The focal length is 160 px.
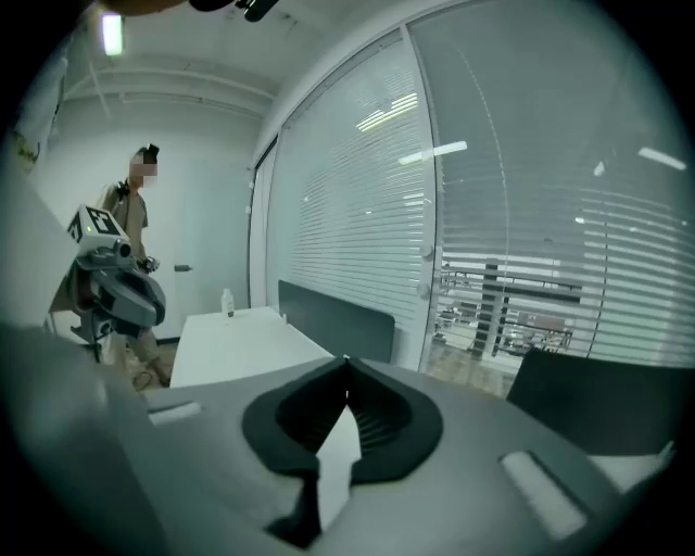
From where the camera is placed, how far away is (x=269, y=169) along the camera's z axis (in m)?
1.360

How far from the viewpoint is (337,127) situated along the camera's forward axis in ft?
2.043

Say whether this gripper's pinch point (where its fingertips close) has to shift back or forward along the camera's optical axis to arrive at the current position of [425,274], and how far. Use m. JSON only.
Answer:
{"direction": "forward", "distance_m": 0.272}

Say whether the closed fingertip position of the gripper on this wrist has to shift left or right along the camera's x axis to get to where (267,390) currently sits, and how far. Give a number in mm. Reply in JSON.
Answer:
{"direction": "left", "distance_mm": 26}

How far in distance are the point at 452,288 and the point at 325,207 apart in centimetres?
58.8

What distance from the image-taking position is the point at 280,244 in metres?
1.033

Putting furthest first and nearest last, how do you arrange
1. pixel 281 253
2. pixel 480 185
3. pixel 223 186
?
pixel 223 186
pixel 281 253
pixel 480 185

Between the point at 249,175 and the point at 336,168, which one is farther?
the point at 249,175

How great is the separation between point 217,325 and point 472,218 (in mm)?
1199

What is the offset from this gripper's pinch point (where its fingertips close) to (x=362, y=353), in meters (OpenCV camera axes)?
(0.053, 0.199, 0.400)

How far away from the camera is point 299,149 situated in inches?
34.74

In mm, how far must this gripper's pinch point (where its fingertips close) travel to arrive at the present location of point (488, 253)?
371

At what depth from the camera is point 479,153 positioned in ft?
0.888

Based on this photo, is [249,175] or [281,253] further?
[249,175]

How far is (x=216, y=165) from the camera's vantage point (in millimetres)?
1606

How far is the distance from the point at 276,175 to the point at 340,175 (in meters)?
0.871

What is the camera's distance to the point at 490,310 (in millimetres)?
280

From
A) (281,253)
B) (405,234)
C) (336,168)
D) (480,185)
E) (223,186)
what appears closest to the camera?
(480,185)

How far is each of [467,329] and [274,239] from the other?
3.968ft

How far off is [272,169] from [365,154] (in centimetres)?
113.8

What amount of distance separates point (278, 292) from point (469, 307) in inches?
38.80

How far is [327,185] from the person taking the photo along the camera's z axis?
67.5 centimetres

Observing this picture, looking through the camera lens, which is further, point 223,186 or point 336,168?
point 223,186

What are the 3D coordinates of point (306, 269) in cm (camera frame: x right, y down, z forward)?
(-20.6, -3.5, 79.8)

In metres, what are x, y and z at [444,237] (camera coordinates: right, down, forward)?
(0.235, -0.096, 0.357)

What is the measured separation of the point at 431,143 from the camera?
339 millimetres

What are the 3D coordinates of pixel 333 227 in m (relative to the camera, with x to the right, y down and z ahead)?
(-0.058, -0.201, 0.645)
